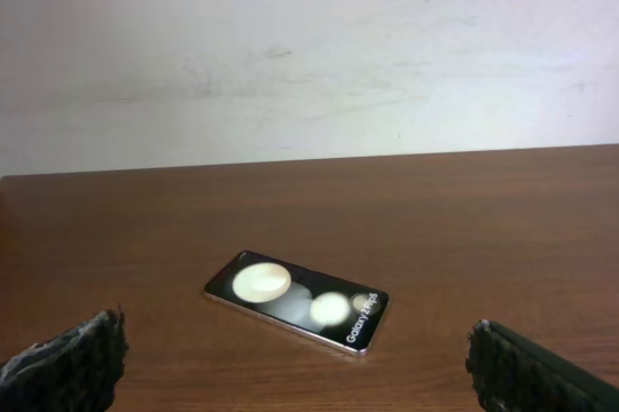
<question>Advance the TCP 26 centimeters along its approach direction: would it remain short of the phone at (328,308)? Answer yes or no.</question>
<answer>No.</answer>
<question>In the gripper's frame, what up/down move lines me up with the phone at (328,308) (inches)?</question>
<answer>The gripper should go 6.0 inches down.</answer>
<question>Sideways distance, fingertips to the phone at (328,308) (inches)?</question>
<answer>It comes to 0.8 inches right.</answer>
